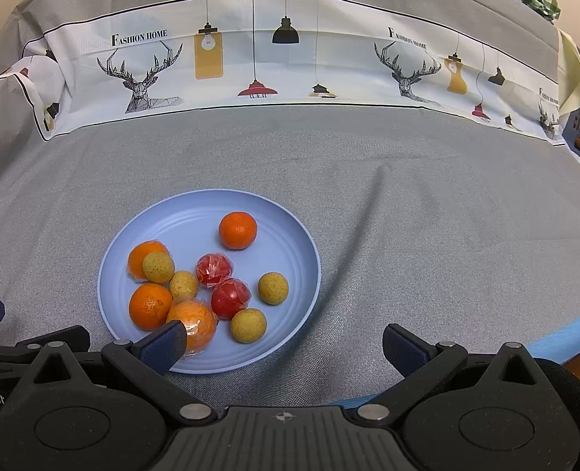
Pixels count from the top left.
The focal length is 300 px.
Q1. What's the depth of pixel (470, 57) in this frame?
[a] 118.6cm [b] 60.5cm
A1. [b] 60.5cm

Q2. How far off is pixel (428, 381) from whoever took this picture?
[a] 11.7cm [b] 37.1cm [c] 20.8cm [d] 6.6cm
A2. [d] 6.6cm

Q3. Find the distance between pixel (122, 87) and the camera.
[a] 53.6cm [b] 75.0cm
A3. [a] 53.6cm

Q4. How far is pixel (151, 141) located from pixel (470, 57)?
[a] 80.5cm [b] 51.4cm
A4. [a] 80.5cm

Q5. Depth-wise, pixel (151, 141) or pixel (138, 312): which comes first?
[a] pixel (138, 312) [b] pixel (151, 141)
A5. [a] pixel (138, 312)

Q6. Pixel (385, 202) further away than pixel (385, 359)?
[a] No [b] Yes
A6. [b] Yes

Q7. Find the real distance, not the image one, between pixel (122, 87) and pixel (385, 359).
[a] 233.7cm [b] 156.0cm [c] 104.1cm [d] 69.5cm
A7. [d] 69.5cm

